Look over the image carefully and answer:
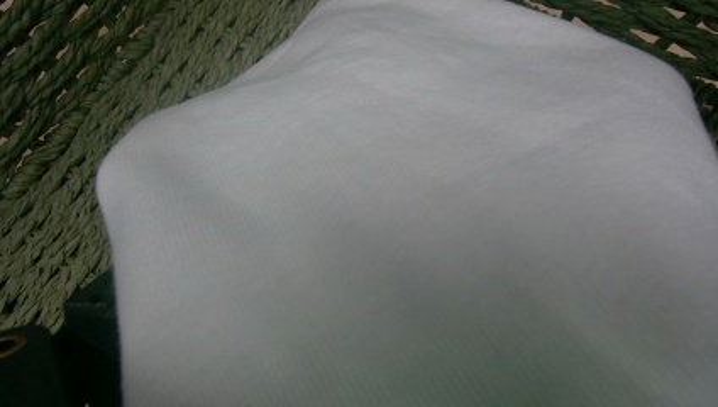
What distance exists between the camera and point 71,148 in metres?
0.13

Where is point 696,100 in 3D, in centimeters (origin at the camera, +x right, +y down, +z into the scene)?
(11.0, -3.3, 11.9)

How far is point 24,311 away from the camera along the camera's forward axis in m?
0.12

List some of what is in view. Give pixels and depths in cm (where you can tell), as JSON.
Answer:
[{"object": "basket weave", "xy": [51, 128], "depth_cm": 13.1}, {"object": "cloth", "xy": [422, 229]}]

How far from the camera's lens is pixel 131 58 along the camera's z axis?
139mm

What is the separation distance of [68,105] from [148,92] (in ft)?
0.09

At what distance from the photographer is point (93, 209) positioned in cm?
12.5

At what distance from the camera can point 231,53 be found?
0.14 meters

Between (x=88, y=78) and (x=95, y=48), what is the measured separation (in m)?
0.01

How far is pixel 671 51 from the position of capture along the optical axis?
0.12 meters

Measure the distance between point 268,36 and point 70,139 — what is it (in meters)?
0.08

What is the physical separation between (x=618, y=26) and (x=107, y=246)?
18.2 centimetres

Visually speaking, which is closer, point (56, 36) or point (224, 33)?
point (56, 36)

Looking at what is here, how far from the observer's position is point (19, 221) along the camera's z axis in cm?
12.6

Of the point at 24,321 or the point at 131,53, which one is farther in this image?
the point at 131,53

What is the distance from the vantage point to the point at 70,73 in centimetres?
12.5

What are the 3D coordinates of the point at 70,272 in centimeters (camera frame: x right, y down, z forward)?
(-9.4, 2.2, 11.9)
